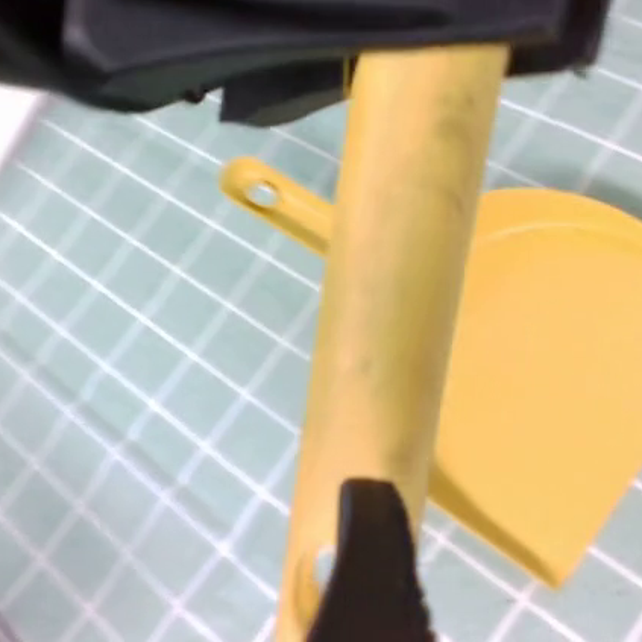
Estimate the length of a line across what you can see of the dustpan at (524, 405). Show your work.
Actual size: about 18.6 cm
Endpoints: (460, 521), (631, 217)
Apparent size = sqrt((631 - 460)^2 + (521 - 217)^2) = 349 px
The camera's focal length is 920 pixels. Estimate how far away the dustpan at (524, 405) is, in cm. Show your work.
Distance = focal length * actual size / apparent size = 920 * 18.6 / 349 = 49.0 cm
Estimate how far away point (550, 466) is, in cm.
47.2
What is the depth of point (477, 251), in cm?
52.9
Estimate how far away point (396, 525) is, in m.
0.10
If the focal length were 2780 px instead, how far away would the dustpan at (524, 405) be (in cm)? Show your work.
Distance = focal length * actual size / apparent size = 2780 * 18.6 / 349 = 148.2 cm
